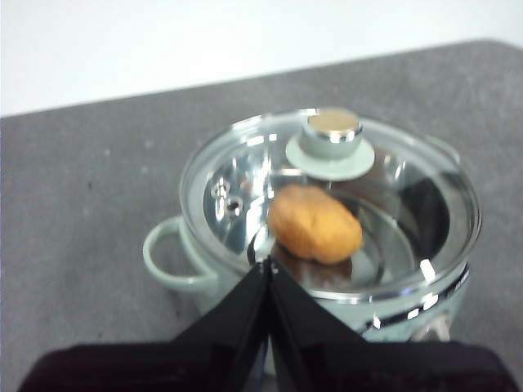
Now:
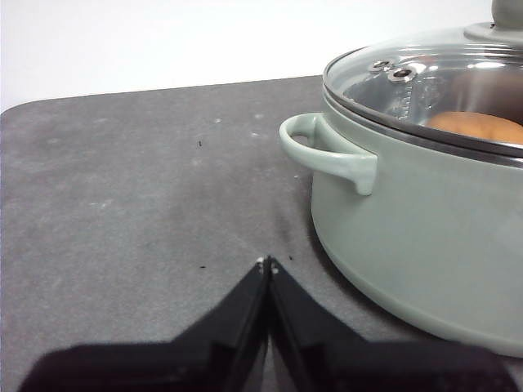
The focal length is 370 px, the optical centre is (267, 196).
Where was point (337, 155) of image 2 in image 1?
[187, 279]
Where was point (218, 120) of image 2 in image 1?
[107, 151]
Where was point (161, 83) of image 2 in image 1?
[42, 103]
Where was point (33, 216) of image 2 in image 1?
out of view
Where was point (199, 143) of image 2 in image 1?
[89, 185]
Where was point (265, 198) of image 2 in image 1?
[156, 249]
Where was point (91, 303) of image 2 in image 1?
out of view
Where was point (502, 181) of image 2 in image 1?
hidden
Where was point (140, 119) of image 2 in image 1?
[23, 156]
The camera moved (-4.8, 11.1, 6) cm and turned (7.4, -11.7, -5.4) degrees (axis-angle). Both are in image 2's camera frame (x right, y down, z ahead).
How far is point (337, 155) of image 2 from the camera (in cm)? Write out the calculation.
Same point in image 1: (187, 279)
Lens distortion: small
Without the rotation = (187, 279) rotated by (-7.4, 11.7, 5.4) degrees = (253, 324)
Shift in y = 324 − 155 = 169 px
Pixels from centre = 324 − 196 = 128 px
Depth = (focal length × move down − pixels from centre × move ahead) / shift = (370 × 11.1 − 128 × 6) / 169 = (4107 − 768) / 169 = 3339 / 169 = 19.8 cm
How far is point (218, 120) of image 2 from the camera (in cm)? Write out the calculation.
Same point in image 1: (107, 151)
Lens distortion: small
Without the rotation = (107, 151) rotated by (-7.4, 11.7, 5.4) degrees = (194, 190)
Shift in y = 190 − 120 = 70 px
Pixels from centre = 190 − 196 = -6 px
Depth = (focal length × move down − pixels from centre × move ahead) / shift = (370 × 11.1 − (-6) × 6) / 70 = (4107 − (-36)) / 70 = 4143 / 70 = 59.2 cm
